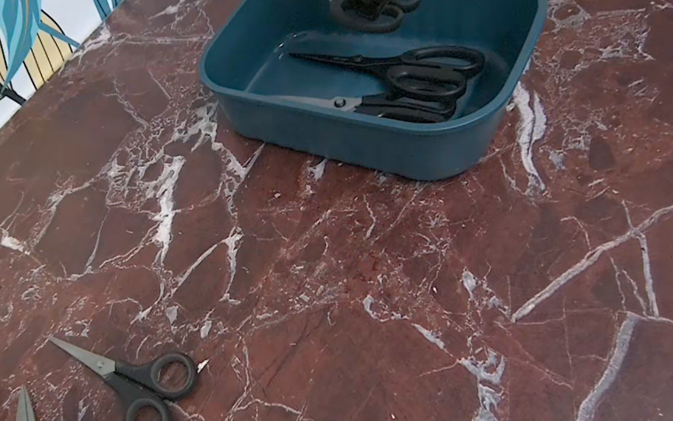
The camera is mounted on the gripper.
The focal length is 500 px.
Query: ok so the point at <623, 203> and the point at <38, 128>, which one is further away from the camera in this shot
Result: point at <38, 128>
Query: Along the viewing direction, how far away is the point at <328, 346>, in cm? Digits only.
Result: 33.4
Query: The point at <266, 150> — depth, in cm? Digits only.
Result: 44.3
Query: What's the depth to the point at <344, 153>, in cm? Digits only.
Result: 40.7
